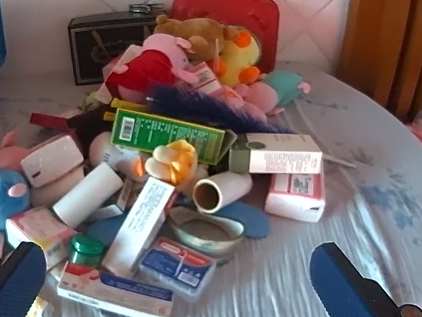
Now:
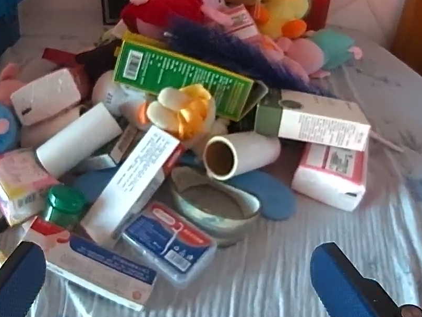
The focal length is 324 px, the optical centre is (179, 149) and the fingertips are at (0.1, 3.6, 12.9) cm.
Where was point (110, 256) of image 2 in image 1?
[134, 284]
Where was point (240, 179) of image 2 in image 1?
[225, 210]
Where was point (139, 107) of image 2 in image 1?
[134, 163]
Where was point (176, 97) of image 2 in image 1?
[167, 153]
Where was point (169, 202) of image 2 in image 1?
[171, 236]
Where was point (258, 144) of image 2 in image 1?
[235, 181]
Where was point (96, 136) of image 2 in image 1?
[103, 190]
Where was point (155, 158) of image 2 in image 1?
[156, 203]
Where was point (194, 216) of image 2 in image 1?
[194, 244]
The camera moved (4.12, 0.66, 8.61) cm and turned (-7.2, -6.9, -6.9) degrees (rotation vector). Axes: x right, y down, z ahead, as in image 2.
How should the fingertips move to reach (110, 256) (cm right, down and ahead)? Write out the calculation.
Match in image 1: (134, 284)
Lens distortion: significant, but it mostly cancels in the depth
Without the rotation = (134, 284) rotated by (7.2, 6.9, 6.9) degrees = (162, 233)
Shift in x = 162 - 110 = 52 px
Pixels from centre = 162 - 179 = -17 px
Depth = (focal length * move right - pixels from centre * move ahead) / shift = (324 * 4.12 - (-17) * 8.61) / 52 = (1334.88 - (-146.37)) / 52 = 1481.25 / 52 = 28.5 cm
Right of the camera: about -6.5 cm
Down from the camera: about 9.9 cm
From the fingertips = (right, down, depth) - fingertips = (-6.5, 9.9, 28.5) - (0.1, 3.6, 12.9) = (-6.6, 6.3, 15.6) cm
Is that point where the fingertips would close? no
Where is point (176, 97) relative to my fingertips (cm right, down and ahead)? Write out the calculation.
Match in image 1: (167, 153)
Lens distortion: small
Without the rotation = (167, 153) rotated by (7.2, 6.9, 6.9) degrees = (208, 113)
Shift in x = 208 - 176 = 32 px
Pixels from centre = 208 - 179 = 29 px
Depth = (focal length * move right - pixels from centre * move ahead) / shift = (324 * 4.12 - 29 * 8.61) / 32 = (1334.88 - 249.69) / 32 = 1085.19 / 32 = 33.9 cm
Right of the camera = (x - centre x) * depth / focal length = (176 - 179) * 33.9 / 324 = -0.3 cm
Down from the camera = (y - centre y) * depth / focal length = (97 - 149) * 33.9 / 324 = -5.4 cm
From the fingertips = (right, down, depth) - fingertips = (-0.3, -5.4, 33.9) - (0.1, 3.6, 12.9) = (-0.4, -9.0, 21.0) cm
Is that point where the fingertips would close? no
